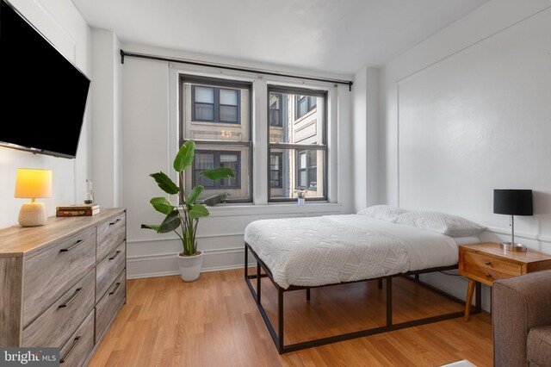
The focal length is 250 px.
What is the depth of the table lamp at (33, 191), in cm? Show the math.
Endpoints: (32, 168), (32, 226)
Real size ≈ 34.9 cm
Apparent size = 226 - 168 = 58 px
Distance from the camera = focal length * real size / apparent size = 250 * 34.9 / 58 = 150.4 cm
